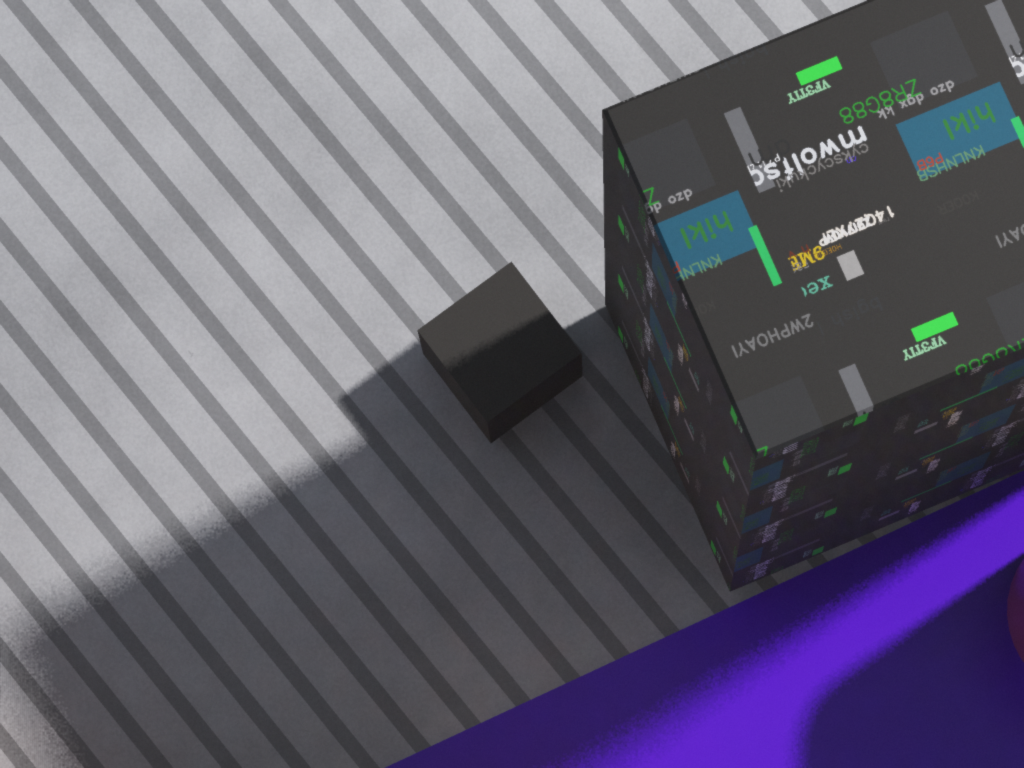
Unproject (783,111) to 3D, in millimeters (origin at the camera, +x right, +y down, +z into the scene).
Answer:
(51, -51, 731)

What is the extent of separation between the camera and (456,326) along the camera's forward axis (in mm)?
874

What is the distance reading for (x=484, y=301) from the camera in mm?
875

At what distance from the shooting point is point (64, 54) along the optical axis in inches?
36.07

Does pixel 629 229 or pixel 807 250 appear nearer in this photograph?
pixel 807 250

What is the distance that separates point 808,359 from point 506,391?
16.0 cm

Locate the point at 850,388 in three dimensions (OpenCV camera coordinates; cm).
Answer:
(6.2, 0.1, 72.0)

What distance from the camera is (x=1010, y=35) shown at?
733mm

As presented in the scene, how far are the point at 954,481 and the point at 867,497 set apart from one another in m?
0.040

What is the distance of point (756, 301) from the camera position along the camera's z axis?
0.724m

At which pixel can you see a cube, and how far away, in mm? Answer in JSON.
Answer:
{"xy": [501, 352], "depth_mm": 873}

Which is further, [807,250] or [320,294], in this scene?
[320,294]

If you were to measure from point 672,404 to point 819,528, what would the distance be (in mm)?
43

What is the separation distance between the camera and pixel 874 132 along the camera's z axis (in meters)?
0.730

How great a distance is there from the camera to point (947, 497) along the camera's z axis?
884mm

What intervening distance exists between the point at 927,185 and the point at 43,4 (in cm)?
27.3

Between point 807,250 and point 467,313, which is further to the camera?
point 467,313

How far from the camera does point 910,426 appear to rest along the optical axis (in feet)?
2.486
